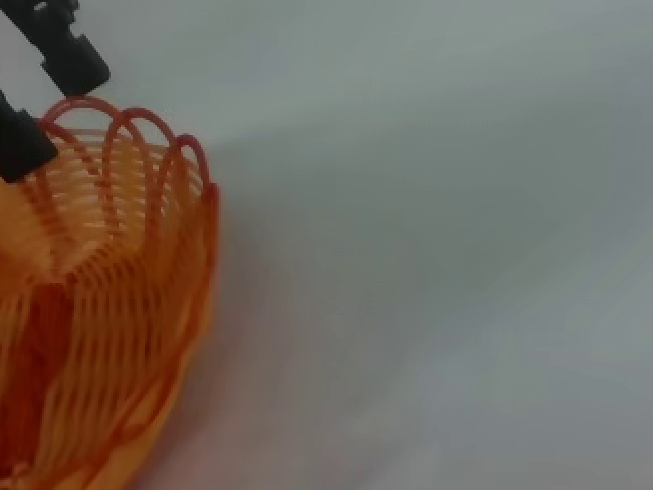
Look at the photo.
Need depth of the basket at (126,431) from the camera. 31.2 centimeters or so.
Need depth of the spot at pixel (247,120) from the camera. 46.4 centimeters or so.
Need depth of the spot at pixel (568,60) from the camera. 44.9 centimeters or so.
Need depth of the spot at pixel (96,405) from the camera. 33.7 centimeters or so.
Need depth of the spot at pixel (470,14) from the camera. 49.1 centimeters or so.
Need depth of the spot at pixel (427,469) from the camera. 31.5 centimeters or so.
